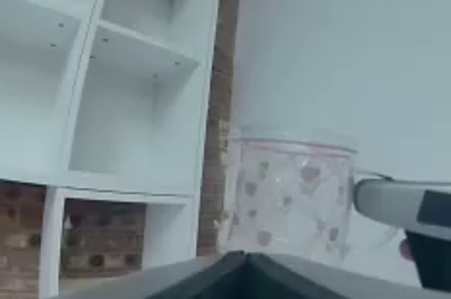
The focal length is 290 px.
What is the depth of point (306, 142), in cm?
16.3
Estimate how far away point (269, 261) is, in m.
0.099
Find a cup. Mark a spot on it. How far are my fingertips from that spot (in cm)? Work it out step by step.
Where the fingertips would meet: pixel (265, 243), depth ~ 11.0 cm
Cup: pixel (284, 197), depth ~ 16.0 cm
Ahead = object depth - fingertip depth = 16.0 - 11.0 = 5.0 cm
Right of the fingertips ~ 1.4 cm
Down from the fingertips ~ -0.3 cm
Total distance = sqrt(ahead**2 + right**2 + down**2) = sqrt(5.0**2 + 1.4**2 + (-0.3)**2) = 5.2 cm
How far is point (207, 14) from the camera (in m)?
0.758
